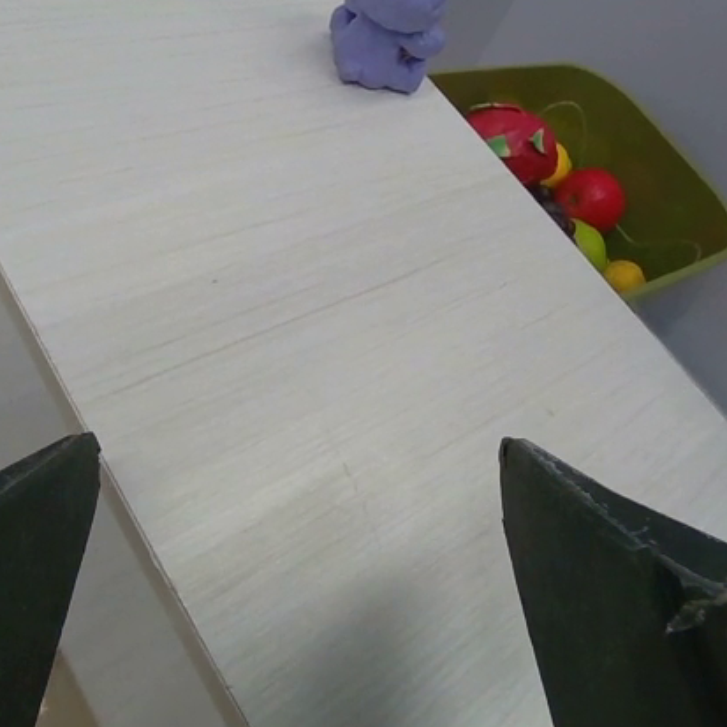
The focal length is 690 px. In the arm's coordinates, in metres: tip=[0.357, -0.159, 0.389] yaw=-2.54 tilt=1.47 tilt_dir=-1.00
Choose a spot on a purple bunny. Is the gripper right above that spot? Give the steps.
Purple bunny: pixel (386, 34)
Spot straight below the gripper: (261, 500)
Gap right in the image ≈ 0.031 m
Gap up in the image ≈ 0.183 m
Image right, in the arm's axes = (cos(yaw), sin(yaw)) = (cos(-2.54), sin(-2.54)) = (-0.824, -0.566)
Image up, in the arm's axes = (-sin(yaw), cos(yaw)) = (0.566, -0.824)
Move = gap right × image right + gap up × image up = 0.031 × (-0.824, -0.566) + 0.183 × (0.566, -0.824) = (0.078, -0.168) m
New position = tip + move = (0.357, -0.159) + (0.078, -0.168) = (0.435, -0.327) m
Distance to move = √(0.078² + (-0.168)²) = 0.185 m
Lined up (within 0.02 m)? 0.185 ≥ 0.02, so no
